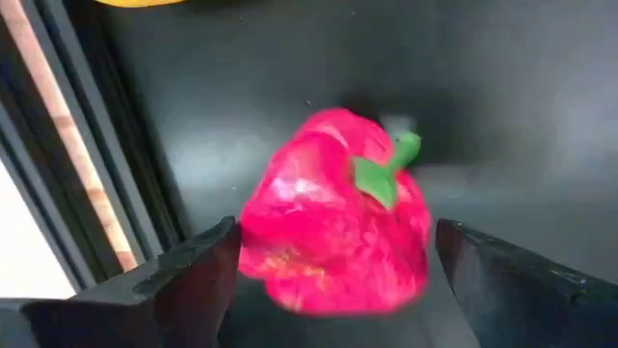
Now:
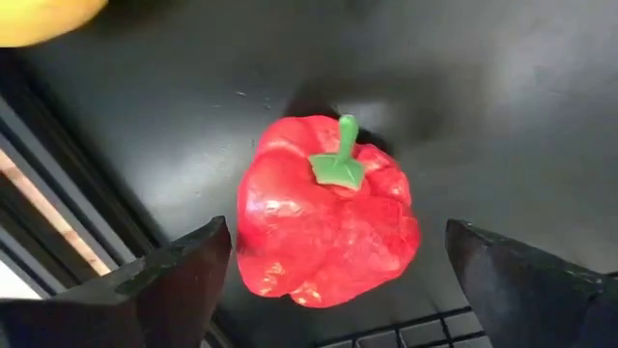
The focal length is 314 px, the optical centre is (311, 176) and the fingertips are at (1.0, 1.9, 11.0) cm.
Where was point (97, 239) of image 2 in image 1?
[123, 206]
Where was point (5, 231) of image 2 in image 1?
[40, 179]
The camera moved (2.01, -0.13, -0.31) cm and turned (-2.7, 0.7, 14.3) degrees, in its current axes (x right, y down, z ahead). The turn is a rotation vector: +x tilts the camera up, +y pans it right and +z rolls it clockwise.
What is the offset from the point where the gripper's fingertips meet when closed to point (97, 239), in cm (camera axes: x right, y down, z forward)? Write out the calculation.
Match in image 1: (123, 206)
Lens distortion: small
Corrected for the turn = (123, 206) rotated by (2.7, -0.7, -14.3) degrees = (131, 237)
Shift in x = 131 − 97 = 34 px
Pixels from centre = 131 − 311 = -180 px
Depth = (focal length × move right − pixels from centre × move ahead) / shift = (314 × 2.01 − (-180) × (-0.31)) / 34 = (631.14 − 55.8) / 34 = 575.34 / 34 = 16.9 cm
Right of the camera ≈ -11.7 cm
Down from the camera ≈ 3.4 cm
From the fingertips = (right, down, depth) − fingertips = (-11.7, 3.4, 16.9) − (1.0, 1.9, 11.0) = (-12.7, 1.5, 5.9) cm
Between the fingers? no
